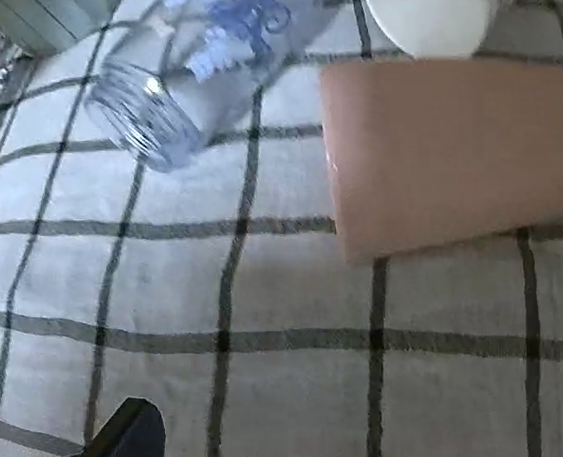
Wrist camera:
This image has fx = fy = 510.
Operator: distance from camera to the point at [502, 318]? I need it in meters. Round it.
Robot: ~0.18 m
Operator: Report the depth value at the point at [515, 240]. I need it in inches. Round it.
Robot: ~8 in
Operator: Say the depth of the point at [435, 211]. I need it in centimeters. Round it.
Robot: ~16 cm
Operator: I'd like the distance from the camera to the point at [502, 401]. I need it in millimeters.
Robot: ~165 mm
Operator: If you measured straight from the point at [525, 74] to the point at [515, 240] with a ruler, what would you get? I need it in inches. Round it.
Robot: ~3 in
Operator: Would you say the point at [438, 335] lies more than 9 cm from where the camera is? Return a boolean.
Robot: true
